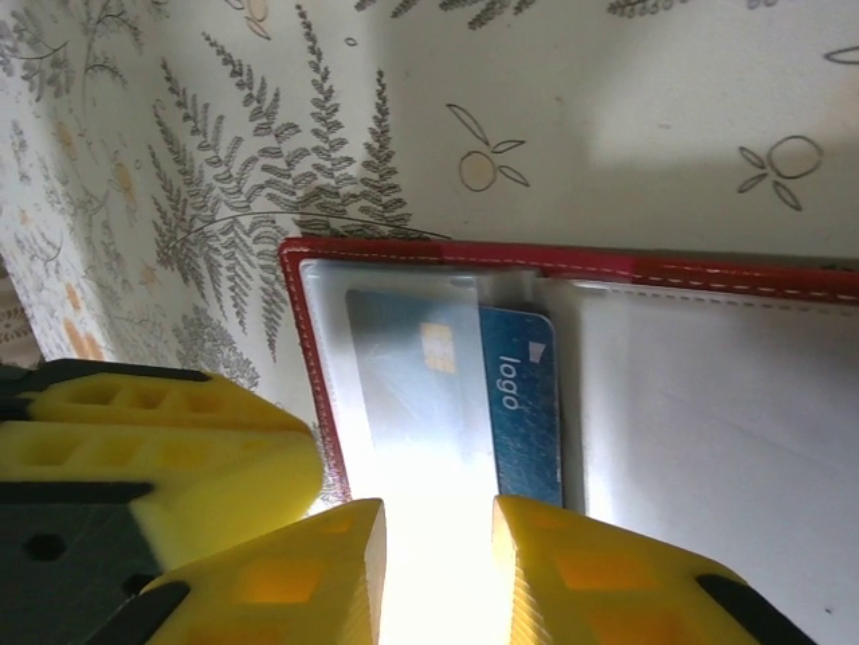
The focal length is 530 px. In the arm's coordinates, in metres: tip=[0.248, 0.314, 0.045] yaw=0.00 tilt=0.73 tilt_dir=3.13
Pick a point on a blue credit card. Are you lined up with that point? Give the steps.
Blue credit card: at (517, 336)
Going straight down, the gripper lands at: (515, 455)
Gap right in the picture ≈ -0.001 m
Gap up in the picture ≈ 0.028 m
Picture right, in the arm's axes = (cos(yaw), sin(yaw)) = (cos(0.00), sin(0.00)) = (1.000, 0.000)
Picture up, in the arm's axes = (-sin(yaw), cos(yaw)) = (0.000, 1.000)
Move = gap right × picture right + gap up × picture up = -0.001 × (1.000, 0.000) + 0.028 × (0.000, 1.000) = (-0.001, 0.028) m
New position = tip + move = (0.248, 0.314) + (-0.001, 0.028) = (0.247, 0.342) m
Distance to move = √((-0.001)² + 0.028²) = 0.028 m
Lined up (within 0.02 m)? 0.028 ≥ 0.02, so no
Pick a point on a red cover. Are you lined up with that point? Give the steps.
Red cover: at (810, 285)
Going straight down, the gripper lands at: (515, 455)
Gap right in the picture ≈ 0.041 m
Gap up in the picture ≈ 0.046 m
Picture right, in the arm's axes = (cos(yaw), sin(yaw)) = (cos(0.00), sin(0.00)) = (1.000, 0.000)
Picture up, in the arm's axes = (-sin(yaw), cos(yaw)) = (0.000, 1.000)
Move = gap right × picture right + gap up × picture up = 0.041 × (1.000, 0.000) + 0.046 × (0.000, 1.000) = (0.041, 0.046) m
New position = tip + move = (0.248, 0.314) + (0.041, 0.046) = (0.289, 0.360) m
Distance to move = √(0.041² + 0.046²) = 0.062 m
Lined up (within 0.02 m)? 0.062 ≥ 0.02, so no
